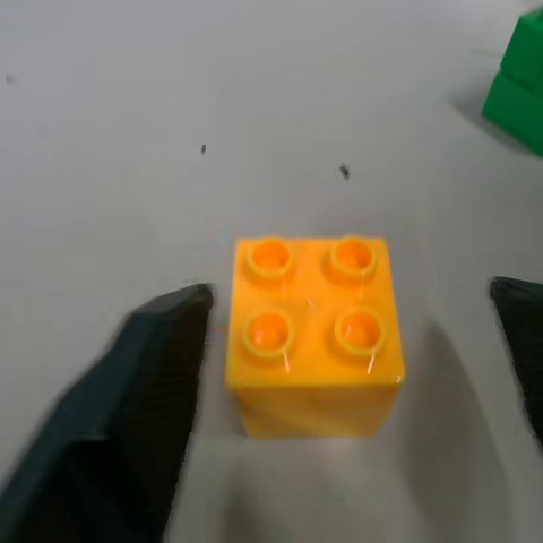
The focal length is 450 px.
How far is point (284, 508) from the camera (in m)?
0.10
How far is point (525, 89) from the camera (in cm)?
15.1
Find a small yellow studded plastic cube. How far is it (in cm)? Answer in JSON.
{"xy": [316, 367], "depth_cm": 8.5}
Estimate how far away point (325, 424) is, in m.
0.10
